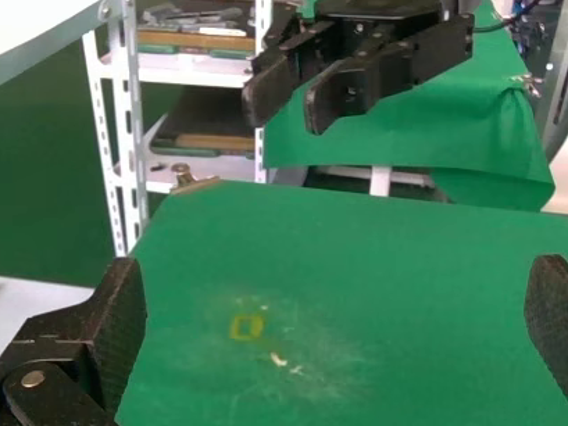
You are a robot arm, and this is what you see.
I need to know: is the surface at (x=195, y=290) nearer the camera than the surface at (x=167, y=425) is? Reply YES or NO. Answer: NO
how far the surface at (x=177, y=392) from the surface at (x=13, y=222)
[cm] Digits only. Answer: 184.9
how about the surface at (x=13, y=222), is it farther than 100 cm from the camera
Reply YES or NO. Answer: YES
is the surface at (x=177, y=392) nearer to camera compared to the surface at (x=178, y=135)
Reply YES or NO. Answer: YES
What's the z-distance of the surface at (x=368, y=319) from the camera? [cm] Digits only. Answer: 60.1
